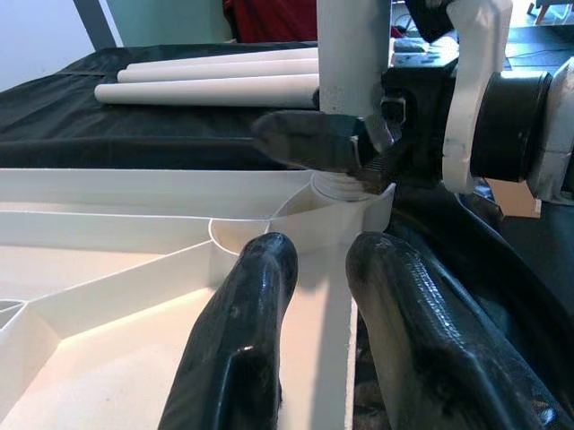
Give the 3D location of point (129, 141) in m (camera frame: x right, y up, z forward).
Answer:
(-0.166, 0.076, 0.370)

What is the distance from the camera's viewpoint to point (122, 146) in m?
0.369

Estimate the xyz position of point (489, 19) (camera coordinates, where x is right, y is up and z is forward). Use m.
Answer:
(0.073, 0.073, 0.134)

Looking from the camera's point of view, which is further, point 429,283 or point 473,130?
point 473,130

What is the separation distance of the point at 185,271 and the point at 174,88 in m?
0.311

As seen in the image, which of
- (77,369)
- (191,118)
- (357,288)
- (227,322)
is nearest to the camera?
(227,322)

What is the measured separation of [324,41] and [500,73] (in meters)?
0.084

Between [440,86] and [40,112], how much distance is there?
529 mm

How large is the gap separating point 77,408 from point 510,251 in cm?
24.4

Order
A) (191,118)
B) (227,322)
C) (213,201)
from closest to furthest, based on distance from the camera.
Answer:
(227,322) < (213,201) < (191,118)

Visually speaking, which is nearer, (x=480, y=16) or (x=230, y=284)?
(x=230, y=284)

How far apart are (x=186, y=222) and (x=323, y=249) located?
8.7cm

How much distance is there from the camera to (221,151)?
0.324m

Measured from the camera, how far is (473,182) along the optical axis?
0.561 ft

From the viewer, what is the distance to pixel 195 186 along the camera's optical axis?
27.5 centimetres

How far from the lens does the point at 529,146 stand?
140mm

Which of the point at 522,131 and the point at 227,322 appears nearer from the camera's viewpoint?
the point at 227,322

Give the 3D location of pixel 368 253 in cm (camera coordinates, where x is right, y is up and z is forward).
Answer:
(1.8, -0.9, 8.9)

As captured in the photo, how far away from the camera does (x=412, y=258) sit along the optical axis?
0.078 m

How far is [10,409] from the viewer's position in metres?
0.168

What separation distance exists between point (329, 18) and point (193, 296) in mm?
163

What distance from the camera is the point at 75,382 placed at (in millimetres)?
175

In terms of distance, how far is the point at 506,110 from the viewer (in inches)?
5.54
